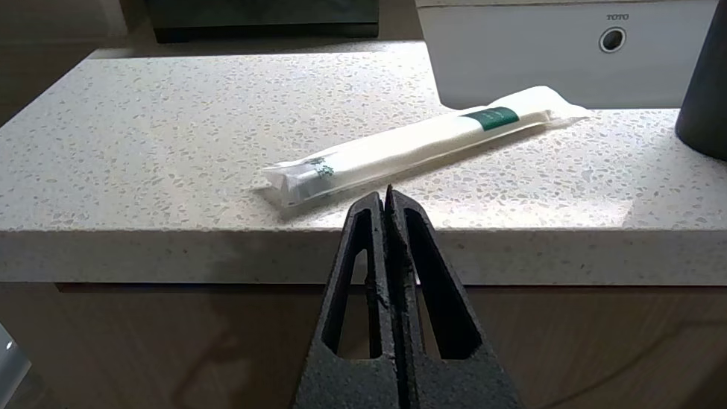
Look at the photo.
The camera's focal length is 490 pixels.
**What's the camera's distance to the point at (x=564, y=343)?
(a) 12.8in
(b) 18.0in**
a

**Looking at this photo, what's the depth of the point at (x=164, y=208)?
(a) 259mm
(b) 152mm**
a

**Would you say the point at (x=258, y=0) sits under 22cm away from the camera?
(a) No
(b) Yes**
a

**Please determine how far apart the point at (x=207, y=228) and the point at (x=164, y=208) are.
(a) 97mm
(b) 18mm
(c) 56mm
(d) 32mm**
d

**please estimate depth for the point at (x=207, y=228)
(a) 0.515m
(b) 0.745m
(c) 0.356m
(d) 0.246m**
d

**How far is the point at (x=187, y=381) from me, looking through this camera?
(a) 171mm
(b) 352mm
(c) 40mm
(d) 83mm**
b

